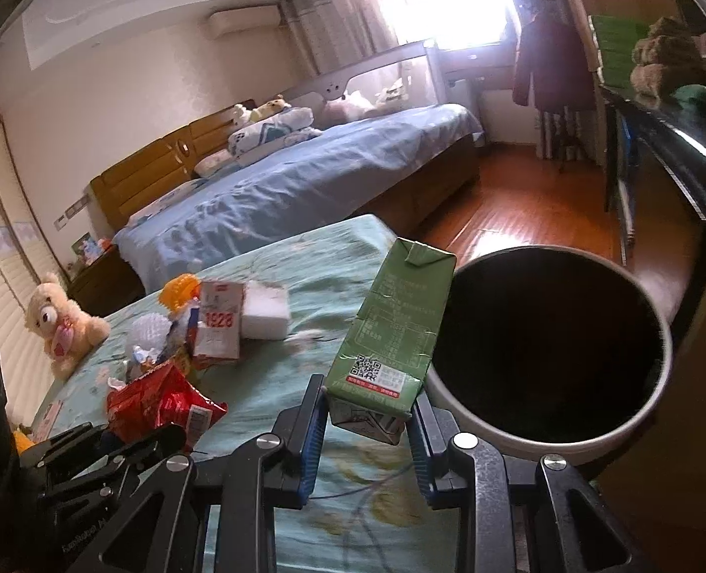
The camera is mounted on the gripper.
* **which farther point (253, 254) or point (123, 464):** point (253, 254)
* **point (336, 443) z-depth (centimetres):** 19.5
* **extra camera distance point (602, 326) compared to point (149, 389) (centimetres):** 7.0
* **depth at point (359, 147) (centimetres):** 101.2
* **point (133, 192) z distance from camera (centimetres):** 197.3
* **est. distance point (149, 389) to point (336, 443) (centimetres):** 13.0
